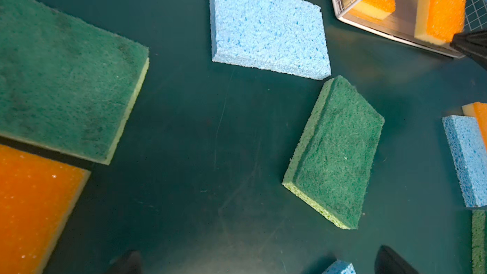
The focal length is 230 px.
* **shift to point the jaws at the orange sponge at [3, 195]:** left by 11.3 cm, up by 1.1 cm
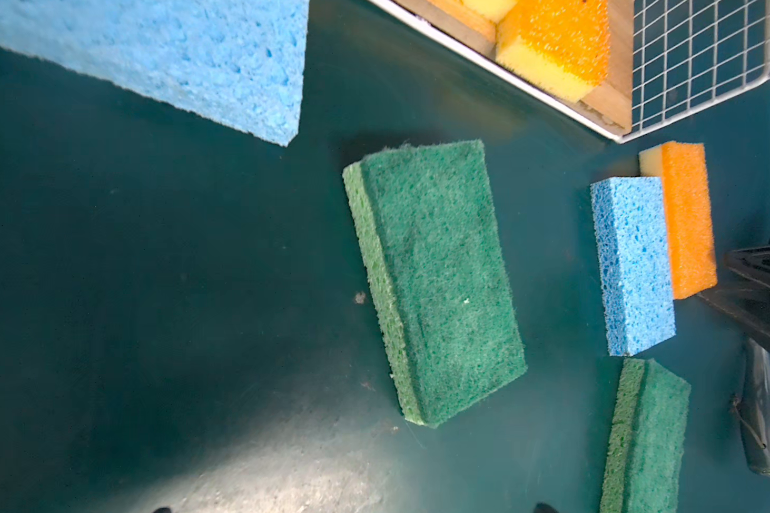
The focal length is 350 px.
* **shift to point the jaws at the green sponge at [420, 194]:** right by 2.9 cm, up by 5.9 cm
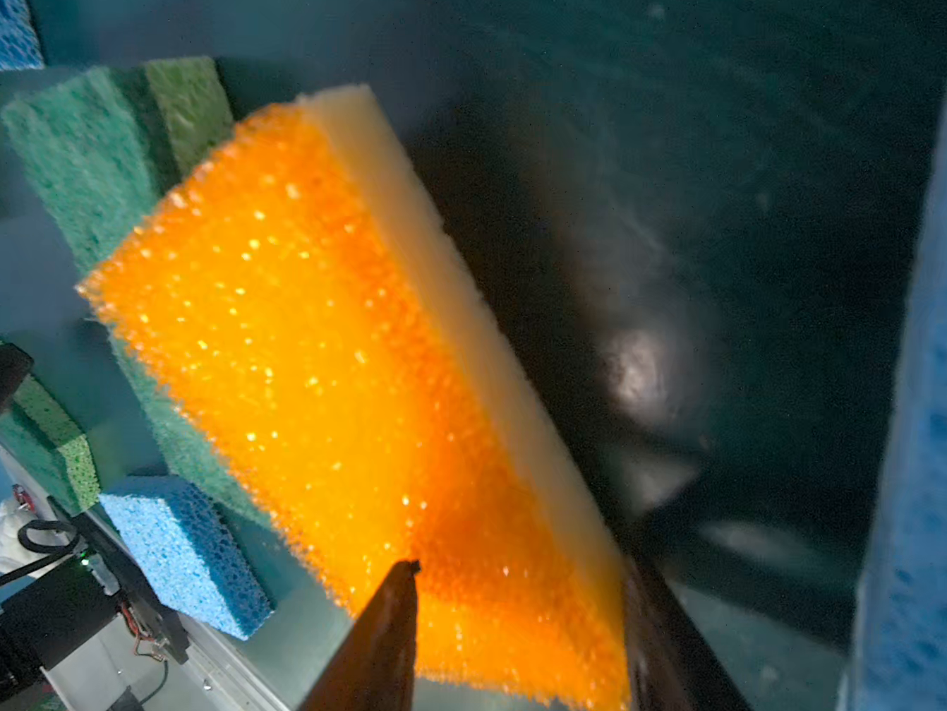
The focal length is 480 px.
* **shift to point the jaws at the orange sponge at [288, 294]:** left by 3.7 cm, up by 5.7 cm
